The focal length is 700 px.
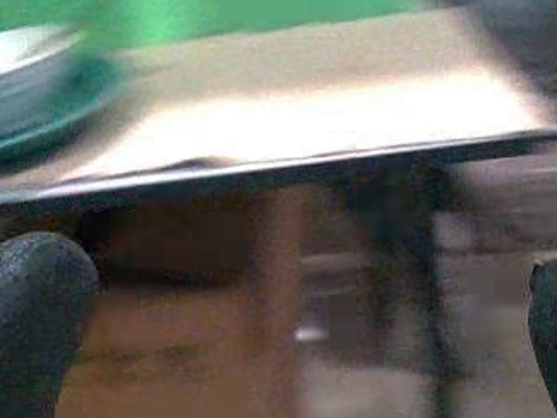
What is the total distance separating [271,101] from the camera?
1.929ft

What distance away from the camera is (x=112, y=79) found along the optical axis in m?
0.593

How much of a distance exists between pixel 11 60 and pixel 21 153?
0.288ft

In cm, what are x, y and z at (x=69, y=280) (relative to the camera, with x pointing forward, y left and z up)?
(8.9, 2.7, -0.9)

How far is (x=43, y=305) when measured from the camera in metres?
0.080

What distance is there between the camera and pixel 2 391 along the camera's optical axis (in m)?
0.070

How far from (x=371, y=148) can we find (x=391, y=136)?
0.020m

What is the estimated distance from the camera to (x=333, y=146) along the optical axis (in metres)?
0.498

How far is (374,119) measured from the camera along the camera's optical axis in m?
0.528

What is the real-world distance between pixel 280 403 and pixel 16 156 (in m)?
0.470

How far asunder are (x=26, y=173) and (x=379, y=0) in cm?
43.6

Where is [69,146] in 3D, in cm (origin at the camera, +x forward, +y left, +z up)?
(55.8, 16.9, 5.0)

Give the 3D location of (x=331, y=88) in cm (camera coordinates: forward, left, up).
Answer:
(59.8, -4.5, 10.3)

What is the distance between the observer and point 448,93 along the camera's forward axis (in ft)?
1.811

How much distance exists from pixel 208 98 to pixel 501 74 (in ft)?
0.807

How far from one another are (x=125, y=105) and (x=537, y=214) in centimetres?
65.1

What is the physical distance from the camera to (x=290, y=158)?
0.491m

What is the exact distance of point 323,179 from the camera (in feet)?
1.626
